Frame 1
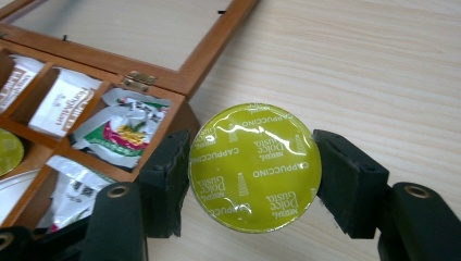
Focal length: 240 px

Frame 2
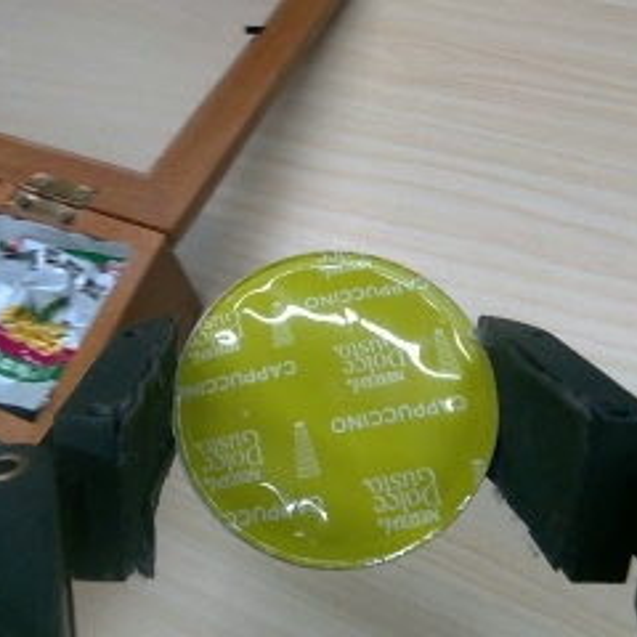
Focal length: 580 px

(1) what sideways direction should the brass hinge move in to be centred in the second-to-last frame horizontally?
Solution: right
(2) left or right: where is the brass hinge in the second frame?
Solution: left
